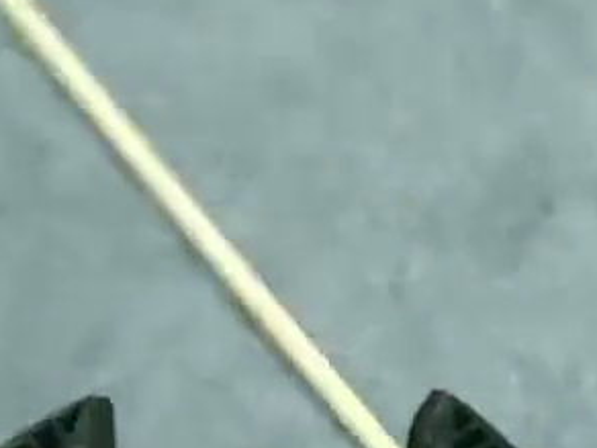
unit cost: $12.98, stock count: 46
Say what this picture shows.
A thin, pale yellow stick lies diagonally across a mottled grey surface, with two dark gripper tips at the bottom edge.

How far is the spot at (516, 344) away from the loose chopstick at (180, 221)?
They're about 8.5 cm apart.

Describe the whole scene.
A long, pale stick runs from the upper left down to the bottom edge over a plain, blotchy grey surface. Two dark gripper fingertips poke into view at the bottom, one on the left and one right of centre. Nothing else is visible on the surface.

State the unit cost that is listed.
The unit cost is $12.98.

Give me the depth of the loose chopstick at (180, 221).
21.0 cm or so.

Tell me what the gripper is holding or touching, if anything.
The gripper doesn't appear to be holding anything.

